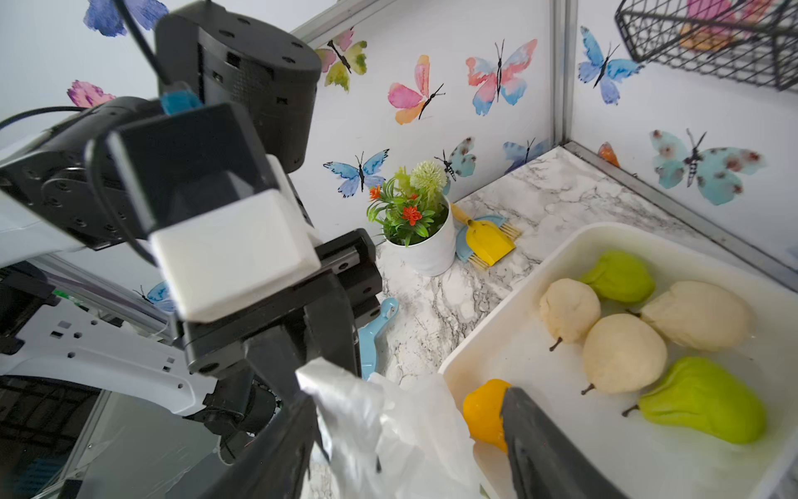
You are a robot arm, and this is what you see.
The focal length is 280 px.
Judging by the picture, is the white tray seen at 658,461 right of the gripper or left of it? Answer in JSON.

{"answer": "right"}

How should the gripper move sideways to get away from the green pear seen at 702,399: to the left or to the right? Answer in JSON.

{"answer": "left"}

Moving 0.17 metres along the pointing direction, do the gripper's fingertips undershoot the white tray seen at 658,461? Answer in JSON.

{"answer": false}

Should the gripper be moved down or up in the picture so that it moves away from the white tray seen at 658,461? Answer in JSON.

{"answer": "up"}

